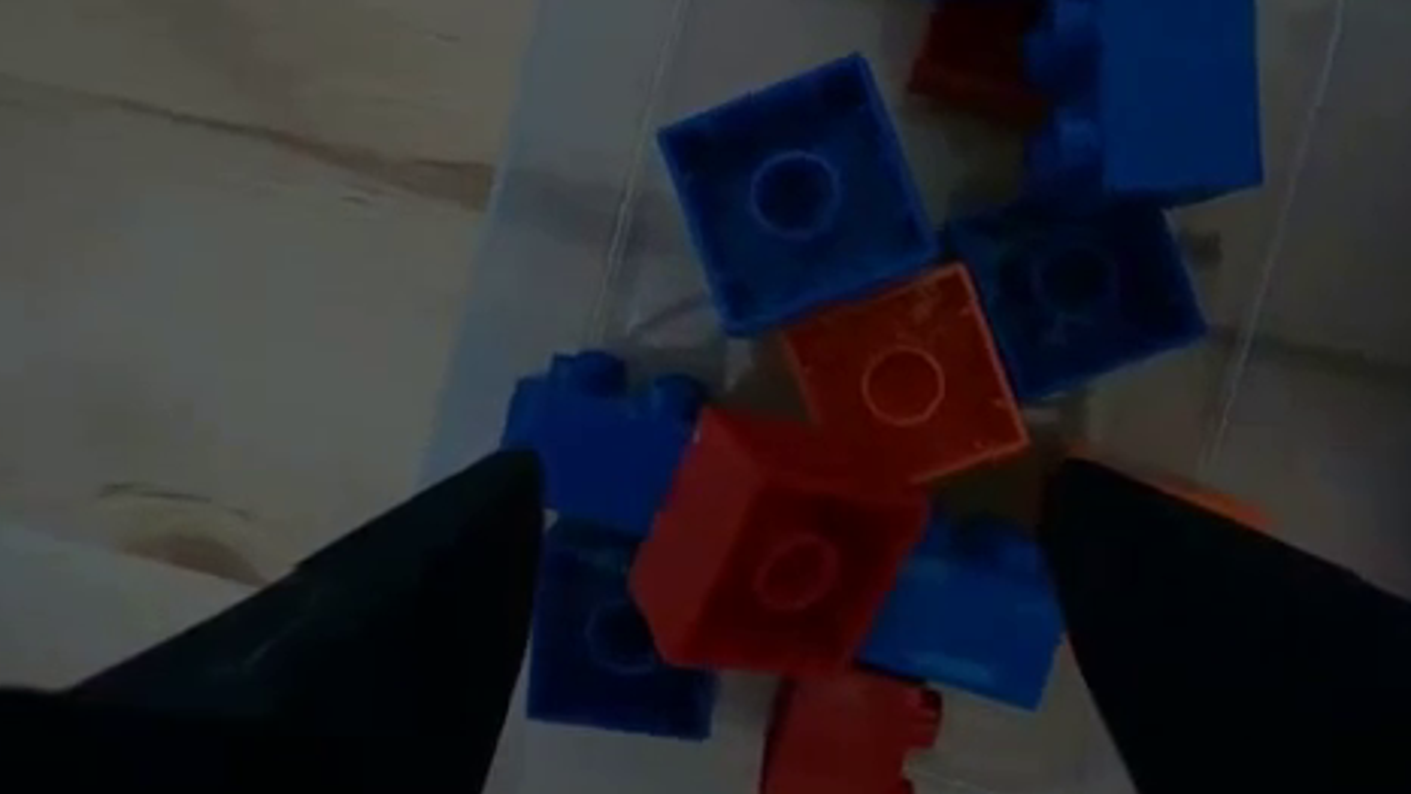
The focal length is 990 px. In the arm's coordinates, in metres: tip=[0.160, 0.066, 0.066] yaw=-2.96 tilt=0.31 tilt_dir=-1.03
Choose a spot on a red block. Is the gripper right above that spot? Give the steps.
Red block: at (785, 528)
Going straight down, the gripper lands at: (809, 430)
Offset right in the image ≈ -0.002 m
Offset up in the image ≈ -0.012 m
Image right, in the arm's axes = (cos(yaw), sin(yaw)) = (cos(-2.96), sin(-2.96)) = (-0.984, -0.181)
Image up, in the arm's axes = (-sin(yaw), cos(yaw)) = (0.181, -0.984)
Move = offset right * image right + offset up * image up = -0.002 * (-0.984, -0.181) + (-0.012) * (0.181, -0.984) = (0.000, 0.012) m
New position = tip + move = (0.160, 0.066) + (0.000, 0.012) = (0.160, 0.078) m
Distance to move = sqrt(0.000^2 + 0.012^2) = 0.012 m
Lined up (within 0.02 m)? 0.012 < 0.02, so yes
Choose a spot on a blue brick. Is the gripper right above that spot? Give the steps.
Blue brick: at (785, 159)
Going straight down, the gripper lands at: (809, 430)
Offset right in the image ≈ -0.004 m
Offset up in the image ≈ 0.039 m
Image right, in the arm's axes = (cos(yaw), sin(yaw)) = (cos(-2.96), sin(-2.96)) = (-0.984, -0.181)
Image up, in the arm's axes = (-sin(yaw), cos(yaw)) = (0.181, -0.984)
Move = offset right * image right + offset up * image up = -0.004 * (-0.984, -0.181) + 0.039 * (0.181, -0.984) = (0.011, -0.038) m
New position = tip + move = (0.160, 0.066) + (0.011, -0.038) = (0.171, 0.028) m
Distance to move = sqrt(0.011^2 + (-0.038)^2) = 0.040 m
Lined up (within 0.02 m)? 0.040 >= 0.02, so no
